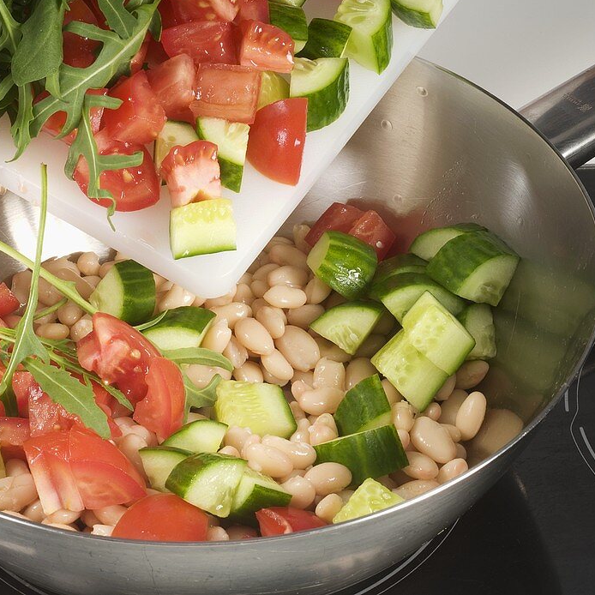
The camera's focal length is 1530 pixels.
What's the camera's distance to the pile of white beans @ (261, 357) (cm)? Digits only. 58.1
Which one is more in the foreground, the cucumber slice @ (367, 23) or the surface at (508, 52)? cucumber slice @ (367, 23)
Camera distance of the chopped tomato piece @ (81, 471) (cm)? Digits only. 50.8
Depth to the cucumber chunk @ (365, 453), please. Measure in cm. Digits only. 53.1
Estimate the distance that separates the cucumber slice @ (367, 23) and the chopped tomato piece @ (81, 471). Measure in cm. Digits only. 18.3
